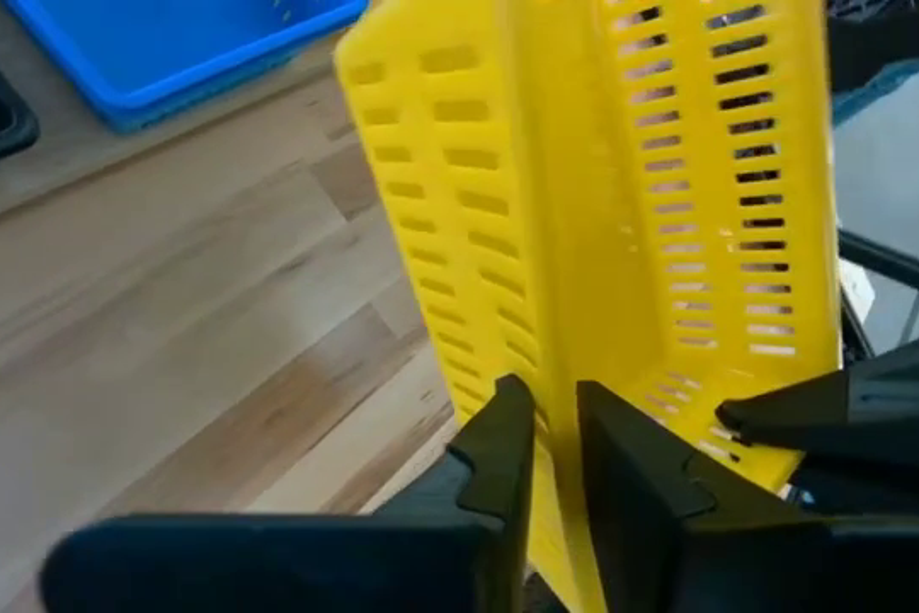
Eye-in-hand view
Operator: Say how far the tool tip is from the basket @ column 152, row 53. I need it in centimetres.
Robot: 29.2 centimetres, roughly.
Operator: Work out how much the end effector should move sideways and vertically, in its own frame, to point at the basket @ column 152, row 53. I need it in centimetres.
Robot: The gripper should go 19.2 centimetres left and 8.4 centimetres up.
